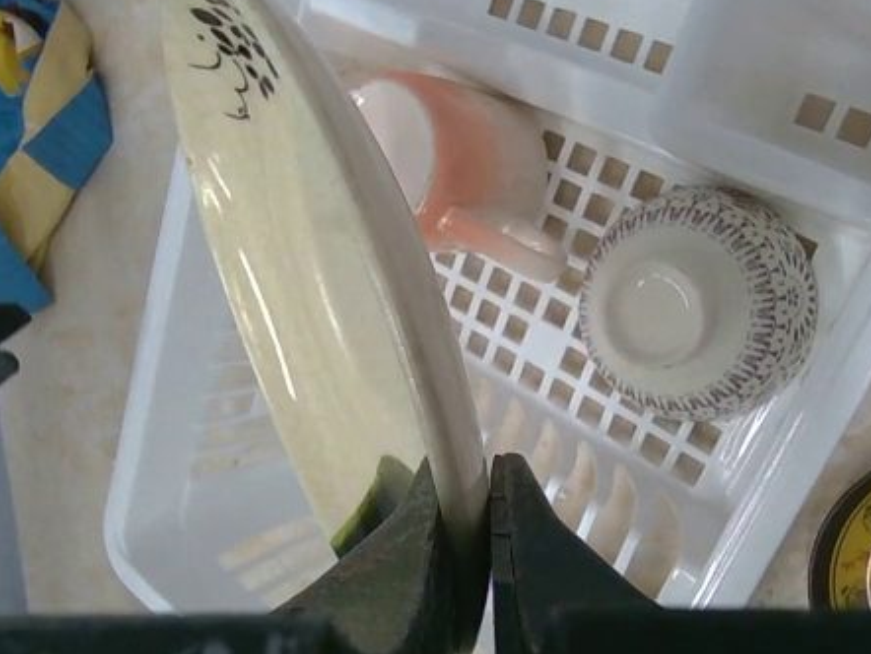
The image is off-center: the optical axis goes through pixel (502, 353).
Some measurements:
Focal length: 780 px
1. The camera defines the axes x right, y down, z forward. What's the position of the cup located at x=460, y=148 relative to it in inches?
(-0.8, -3.7, 13.9)
